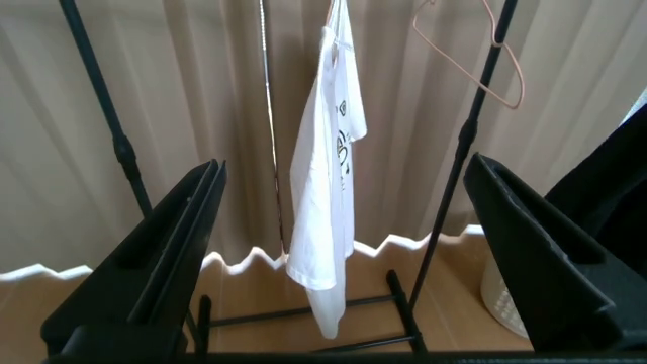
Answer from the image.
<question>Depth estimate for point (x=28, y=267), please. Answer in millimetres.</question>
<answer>Looks like 1314 millimetres.</answer>
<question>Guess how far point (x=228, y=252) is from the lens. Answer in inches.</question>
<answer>Its depth is about 53.4 inches.</answer>
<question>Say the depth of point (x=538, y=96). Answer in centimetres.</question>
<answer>114.1 centimetres.</answer>
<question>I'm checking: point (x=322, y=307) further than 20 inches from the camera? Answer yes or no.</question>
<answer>yes</answer>
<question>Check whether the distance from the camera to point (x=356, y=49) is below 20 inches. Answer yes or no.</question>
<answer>no</answer>
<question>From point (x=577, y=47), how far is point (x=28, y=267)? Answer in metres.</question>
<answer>Straight line: 2.155 metres.</answer>
